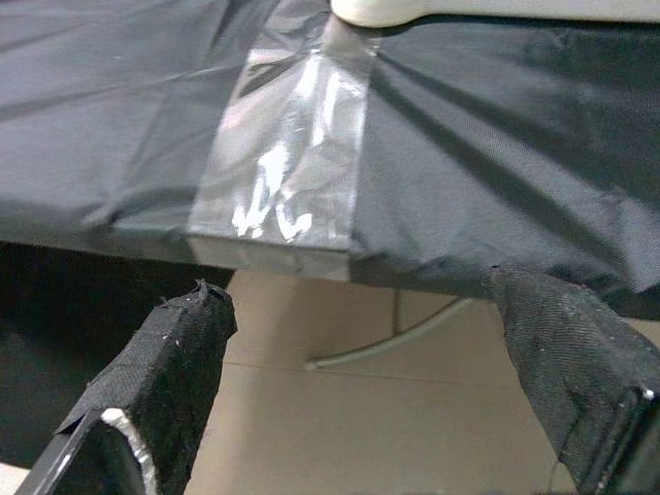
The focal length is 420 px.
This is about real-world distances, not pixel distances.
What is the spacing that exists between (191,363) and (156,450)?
0.050 ft

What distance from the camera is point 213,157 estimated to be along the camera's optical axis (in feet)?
0.599

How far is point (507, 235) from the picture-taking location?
15.3cm

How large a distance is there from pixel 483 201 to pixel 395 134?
4.6 cm

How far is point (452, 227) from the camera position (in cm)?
15.7

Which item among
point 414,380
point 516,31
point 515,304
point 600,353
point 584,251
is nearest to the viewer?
point 600,353

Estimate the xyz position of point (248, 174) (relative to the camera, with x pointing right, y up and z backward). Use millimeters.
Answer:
(-35, 30, -178)

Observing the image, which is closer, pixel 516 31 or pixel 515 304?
pixel 515 304

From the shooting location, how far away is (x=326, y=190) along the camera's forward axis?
0.561 ft

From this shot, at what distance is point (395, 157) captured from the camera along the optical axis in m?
0.173

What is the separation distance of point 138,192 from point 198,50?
0.274 ft

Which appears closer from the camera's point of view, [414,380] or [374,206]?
[374,206]

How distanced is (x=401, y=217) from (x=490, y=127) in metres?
0.052

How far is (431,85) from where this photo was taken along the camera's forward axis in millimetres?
180

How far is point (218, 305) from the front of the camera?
9.2cm

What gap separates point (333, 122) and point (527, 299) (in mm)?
123

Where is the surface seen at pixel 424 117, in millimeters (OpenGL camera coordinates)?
(39, 54, -175)

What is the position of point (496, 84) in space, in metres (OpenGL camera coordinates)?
(0.070, 0.068, -0.175)

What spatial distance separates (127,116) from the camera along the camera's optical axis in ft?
0.638

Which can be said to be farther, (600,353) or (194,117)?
(194,117)

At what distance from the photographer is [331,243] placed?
0.531 ft

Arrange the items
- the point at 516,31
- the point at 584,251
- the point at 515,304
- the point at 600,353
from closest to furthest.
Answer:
the point at 600,353 → the point at 515,304 → the point at 584,251 → the point at 516,31

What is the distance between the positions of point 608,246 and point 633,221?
0.53 inches
